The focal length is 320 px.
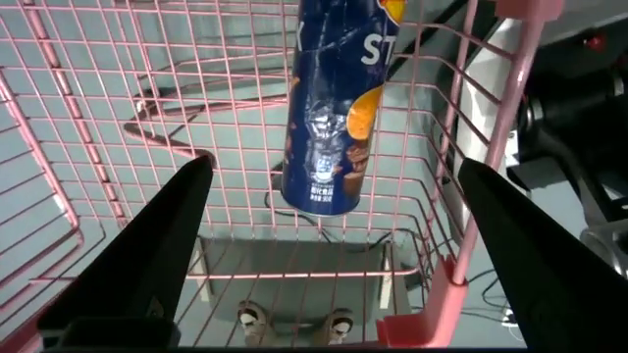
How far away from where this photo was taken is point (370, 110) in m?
0.213

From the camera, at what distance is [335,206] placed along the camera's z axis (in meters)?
0.236

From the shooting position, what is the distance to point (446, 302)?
194 mm

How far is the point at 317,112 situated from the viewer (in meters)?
0.212

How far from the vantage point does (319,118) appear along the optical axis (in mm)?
213

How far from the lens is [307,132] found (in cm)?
22.0

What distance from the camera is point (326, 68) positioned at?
19.8cm

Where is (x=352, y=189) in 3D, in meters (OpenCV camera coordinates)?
(0.027, 0.007, 0.237)

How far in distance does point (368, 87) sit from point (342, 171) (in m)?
0.059

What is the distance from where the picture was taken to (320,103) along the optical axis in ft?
0.686

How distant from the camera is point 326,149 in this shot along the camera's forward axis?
0.724 ft

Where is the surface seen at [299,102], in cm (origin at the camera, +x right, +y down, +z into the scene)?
(-1.2, -5.3, 21.6)

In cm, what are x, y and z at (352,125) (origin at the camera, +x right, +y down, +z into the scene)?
(2.4, -3.7, 21.4)
